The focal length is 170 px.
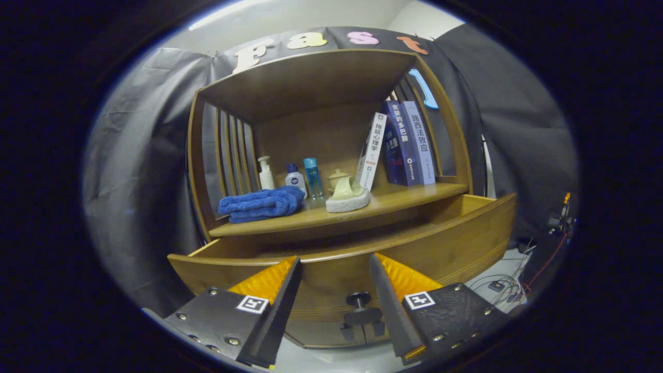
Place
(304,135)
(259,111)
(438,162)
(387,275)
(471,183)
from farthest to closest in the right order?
(304,135), (259,111), (438,162), (471,183), (387,275)

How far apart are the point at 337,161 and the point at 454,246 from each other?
0.509m

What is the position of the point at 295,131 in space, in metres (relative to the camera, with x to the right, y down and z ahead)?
(-0.151, -0.267, 0.588)

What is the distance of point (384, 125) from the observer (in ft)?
1.366

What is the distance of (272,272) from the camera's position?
111 millimetres

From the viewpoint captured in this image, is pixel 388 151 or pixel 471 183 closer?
pixel 471 183

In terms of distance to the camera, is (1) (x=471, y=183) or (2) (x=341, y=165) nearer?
(1) (x=471, y=183)

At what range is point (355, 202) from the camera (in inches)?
11.00

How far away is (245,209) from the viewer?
311 millimetres

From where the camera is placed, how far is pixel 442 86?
2.017 feet

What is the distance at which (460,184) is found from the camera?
28.2 centimetres

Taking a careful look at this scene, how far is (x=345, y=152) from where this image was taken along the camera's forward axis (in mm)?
597

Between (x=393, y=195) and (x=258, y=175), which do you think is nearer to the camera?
(x=393, y=195)

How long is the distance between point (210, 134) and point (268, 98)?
47.1 cm

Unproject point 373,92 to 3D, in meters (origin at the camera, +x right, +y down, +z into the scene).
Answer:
(0.131, -0.402, 0.485)

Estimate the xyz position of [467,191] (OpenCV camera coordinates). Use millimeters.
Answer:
(262, -3, 263)

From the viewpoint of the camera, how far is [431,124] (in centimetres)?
34.6

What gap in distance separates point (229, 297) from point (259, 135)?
66.3cm

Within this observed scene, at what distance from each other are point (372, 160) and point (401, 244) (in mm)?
322

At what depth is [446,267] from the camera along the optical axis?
15.4 centimetres

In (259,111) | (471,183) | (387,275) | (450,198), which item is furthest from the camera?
(259,111)

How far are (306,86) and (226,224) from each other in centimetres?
46.9

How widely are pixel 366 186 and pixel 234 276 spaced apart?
37.7cm
